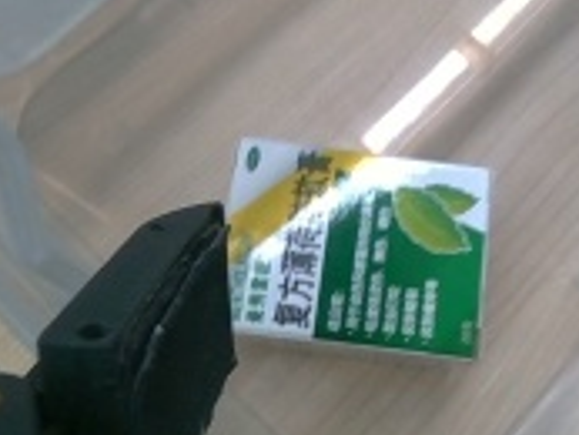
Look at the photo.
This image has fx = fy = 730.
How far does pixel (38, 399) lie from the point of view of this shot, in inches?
2.8 inches
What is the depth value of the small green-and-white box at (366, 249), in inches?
6.4 inches
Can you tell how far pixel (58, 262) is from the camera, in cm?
21.7 centimetres
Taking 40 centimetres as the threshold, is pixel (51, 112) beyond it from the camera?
no
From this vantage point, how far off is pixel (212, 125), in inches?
8.9 inches
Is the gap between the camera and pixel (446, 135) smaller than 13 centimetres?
no
